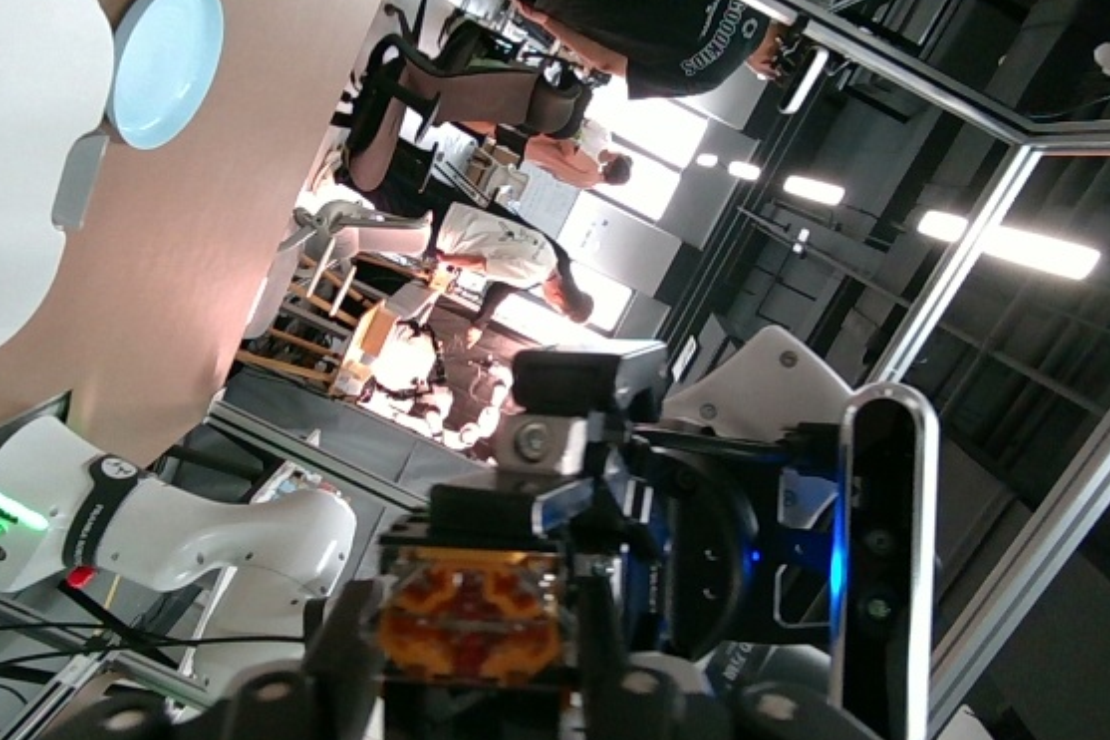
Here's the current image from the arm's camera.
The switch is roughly thirty millimetres across.
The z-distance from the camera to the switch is one hundred thirty-three millimetres.
